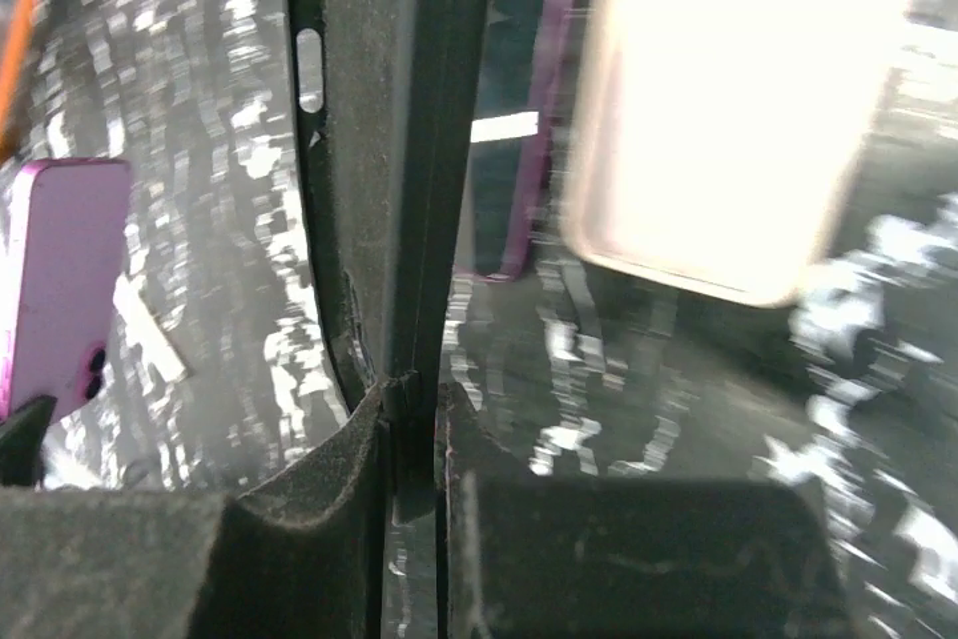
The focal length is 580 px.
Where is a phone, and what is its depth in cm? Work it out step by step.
Location: (731, 92)
Edge pixels: (574, 114), (859, 157)
Size in the image = √((859 − 574)² + (157 − 114)²) = 288 px
True size ≈ 8.5 cm
Depth = focal length × true size / size in the image = 580 × 8.5 / 288 = 17.1 cm
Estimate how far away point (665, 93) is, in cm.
17.5
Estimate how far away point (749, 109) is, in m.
0.162
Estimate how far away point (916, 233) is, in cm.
14.9
